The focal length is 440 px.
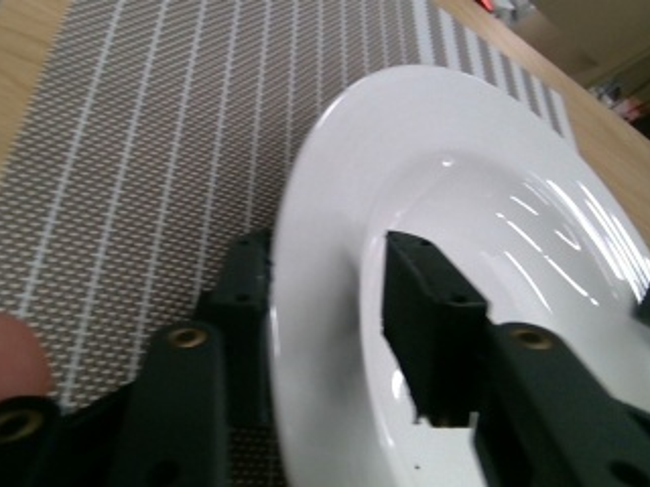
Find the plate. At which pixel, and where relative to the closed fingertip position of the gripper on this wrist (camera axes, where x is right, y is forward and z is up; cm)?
[470,203], offset (5.7, 6.6, 2.3)

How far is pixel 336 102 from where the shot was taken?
11.0 cm

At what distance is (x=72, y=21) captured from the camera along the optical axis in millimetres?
122

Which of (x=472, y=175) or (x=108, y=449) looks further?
(x=472, y=175)

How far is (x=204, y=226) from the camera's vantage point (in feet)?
0.407

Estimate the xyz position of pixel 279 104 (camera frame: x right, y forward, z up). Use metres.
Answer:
(-0.017, 0.159, 0.050)

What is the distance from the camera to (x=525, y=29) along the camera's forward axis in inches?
85.26

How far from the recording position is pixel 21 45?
0.111m

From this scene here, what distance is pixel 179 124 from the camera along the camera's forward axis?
0.430 feet

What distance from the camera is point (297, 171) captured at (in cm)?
9.3

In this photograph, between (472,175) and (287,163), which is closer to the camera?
(287,163)

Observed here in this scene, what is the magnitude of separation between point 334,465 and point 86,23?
0.135 meters

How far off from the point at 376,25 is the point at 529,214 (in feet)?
0.377

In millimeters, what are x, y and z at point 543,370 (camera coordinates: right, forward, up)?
(30, 63, -17)

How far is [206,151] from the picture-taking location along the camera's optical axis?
133 millimetres

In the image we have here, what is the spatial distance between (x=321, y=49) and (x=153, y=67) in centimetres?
7.9

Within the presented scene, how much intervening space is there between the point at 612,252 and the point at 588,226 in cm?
1.6

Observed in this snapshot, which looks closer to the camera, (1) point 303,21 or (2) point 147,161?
(2) point 147,161
